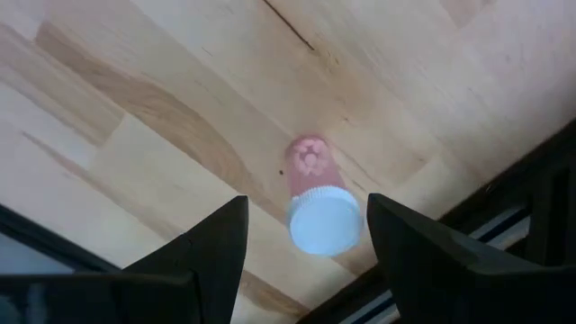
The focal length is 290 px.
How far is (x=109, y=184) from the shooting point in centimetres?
17.6

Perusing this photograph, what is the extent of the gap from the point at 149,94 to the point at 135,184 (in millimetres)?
58

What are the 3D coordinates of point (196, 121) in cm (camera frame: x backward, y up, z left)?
(-15.6, 2.1, 4.7)

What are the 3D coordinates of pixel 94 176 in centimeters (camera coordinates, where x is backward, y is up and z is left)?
(-17.4, -1.0, 11.4)

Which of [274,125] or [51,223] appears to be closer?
[274,125]

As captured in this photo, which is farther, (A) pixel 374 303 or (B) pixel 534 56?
(A) pixel 374 303

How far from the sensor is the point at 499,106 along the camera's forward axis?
0.483 feet

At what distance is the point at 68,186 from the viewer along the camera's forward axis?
17.7 cm

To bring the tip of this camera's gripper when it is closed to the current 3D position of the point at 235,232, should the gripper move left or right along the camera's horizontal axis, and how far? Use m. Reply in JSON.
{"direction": "left", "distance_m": 0.025}

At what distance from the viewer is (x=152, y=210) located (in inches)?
7.21

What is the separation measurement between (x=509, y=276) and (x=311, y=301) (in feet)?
0.622

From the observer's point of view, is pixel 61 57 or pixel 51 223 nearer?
pixel 61 57

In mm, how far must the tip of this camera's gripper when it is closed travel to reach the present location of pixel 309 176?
15

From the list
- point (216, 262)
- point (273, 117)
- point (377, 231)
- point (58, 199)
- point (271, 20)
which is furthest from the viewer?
point (58, 199)

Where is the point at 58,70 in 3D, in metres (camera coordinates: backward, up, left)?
(-0.146, 0.045, 0.114)

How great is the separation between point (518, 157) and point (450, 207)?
0.145 feet

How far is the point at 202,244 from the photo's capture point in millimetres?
69

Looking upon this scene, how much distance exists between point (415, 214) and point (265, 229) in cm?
11.6

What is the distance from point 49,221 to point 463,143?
252 millimetres

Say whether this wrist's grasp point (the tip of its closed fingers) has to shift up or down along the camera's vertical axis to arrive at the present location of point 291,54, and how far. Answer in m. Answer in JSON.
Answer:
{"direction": "up", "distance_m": 0.069}

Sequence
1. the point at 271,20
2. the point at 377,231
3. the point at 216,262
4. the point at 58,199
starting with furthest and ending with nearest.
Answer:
the point at 58,199
the point at 271,20
the point at 377,231
the point at 216,262

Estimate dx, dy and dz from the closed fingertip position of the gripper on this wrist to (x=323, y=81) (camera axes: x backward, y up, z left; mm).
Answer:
(-35, 57, -8)

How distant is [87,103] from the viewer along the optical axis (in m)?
0.153

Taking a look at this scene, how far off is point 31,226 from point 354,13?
9.09 inches

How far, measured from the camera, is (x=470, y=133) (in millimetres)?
154

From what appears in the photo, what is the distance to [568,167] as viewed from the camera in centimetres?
14.5

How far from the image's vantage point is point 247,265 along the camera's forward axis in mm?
202
